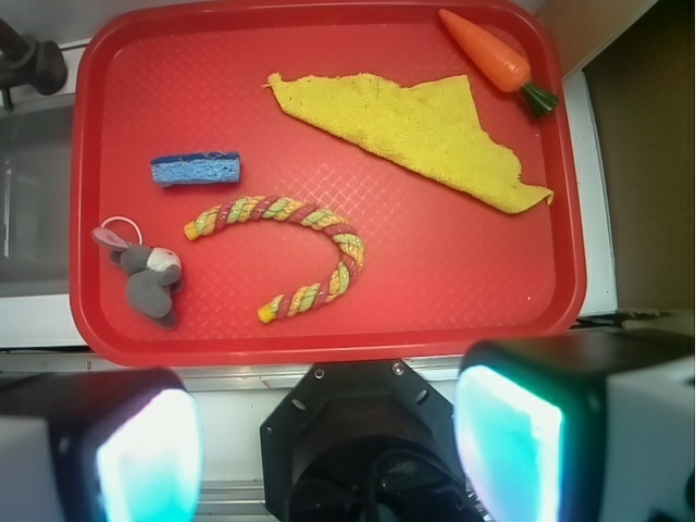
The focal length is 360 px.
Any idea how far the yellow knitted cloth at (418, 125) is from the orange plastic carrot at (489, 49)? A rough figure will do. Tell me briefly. Approximately 9 centimeters.
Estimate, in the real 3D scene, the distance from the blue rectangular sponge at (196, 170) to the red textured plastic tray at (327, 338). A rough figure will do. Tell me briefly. Approximately 17 centimeters.
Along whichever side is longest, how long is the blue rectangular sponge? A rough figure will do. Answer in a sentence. I'd guess 7 centimeters.
